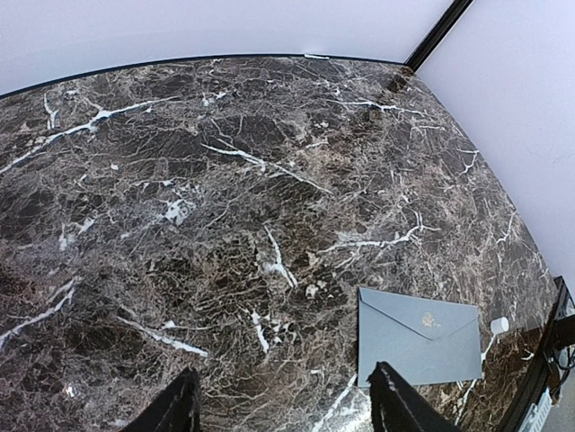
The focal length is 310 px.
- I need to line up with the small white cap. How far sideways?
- Right 33.0 cm.
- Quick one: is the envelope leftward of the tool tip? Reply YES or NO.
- NO.
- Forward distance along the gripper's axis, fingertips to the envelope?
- Roughly 17.7 cm.
